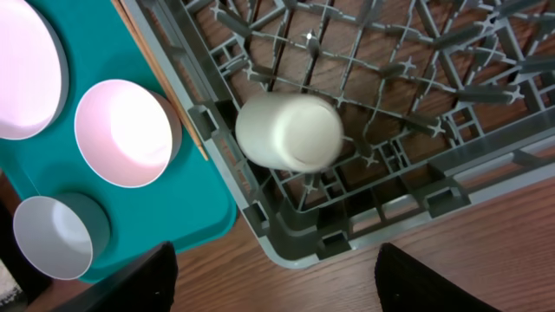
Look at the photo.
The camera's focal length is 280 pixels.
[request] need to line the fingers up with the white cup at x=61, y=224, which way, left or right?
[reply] left
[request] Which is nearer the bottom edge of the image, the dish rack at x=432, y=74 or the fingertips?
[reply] the fingertips
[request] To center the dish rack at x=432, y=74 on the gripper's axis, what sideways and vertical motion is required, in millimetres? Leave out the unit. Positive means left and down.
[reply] (-148, -30)
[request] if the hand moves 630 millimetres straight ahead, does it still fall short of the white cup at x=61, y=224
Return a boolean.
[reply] false
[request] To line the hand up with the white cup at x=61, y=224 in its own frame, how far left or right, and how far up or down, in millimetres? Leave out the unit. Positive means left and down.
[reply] (314, 190)
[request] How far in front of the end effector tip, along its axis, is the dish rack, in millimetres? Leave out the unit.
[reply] 203
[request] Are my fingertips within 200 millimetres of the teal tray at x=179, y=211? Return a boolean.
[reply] false
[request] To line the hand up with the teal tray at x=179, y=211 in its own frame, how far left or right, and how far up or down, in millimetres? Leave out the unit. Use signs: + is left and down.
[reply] (127, 151)
